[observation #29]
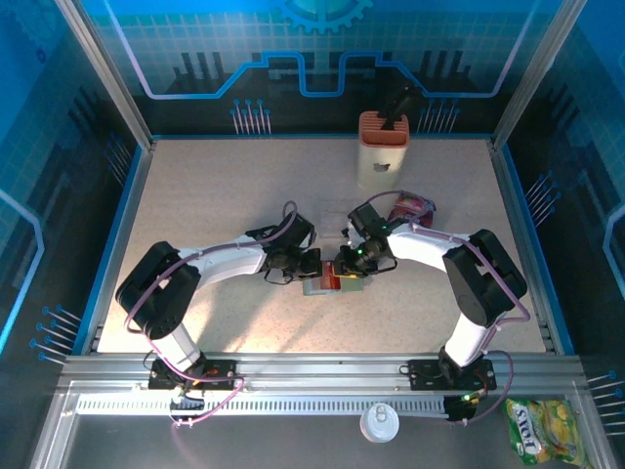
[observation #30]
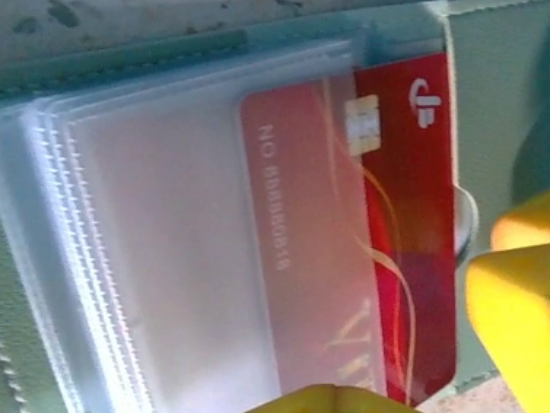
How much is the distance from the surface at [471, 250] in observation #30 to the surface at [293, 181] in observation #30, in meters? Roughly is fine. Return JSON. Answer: {"answer_m": 0.06}
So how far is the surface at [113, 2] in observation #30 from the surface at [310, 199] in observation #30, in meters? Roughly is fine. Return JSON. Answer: {"answer_m": 0.05}
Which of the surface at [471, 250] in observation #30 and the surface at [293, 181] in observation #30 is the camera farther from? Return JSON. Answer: {"answer": "surface at [471, 250] in observation #30"}
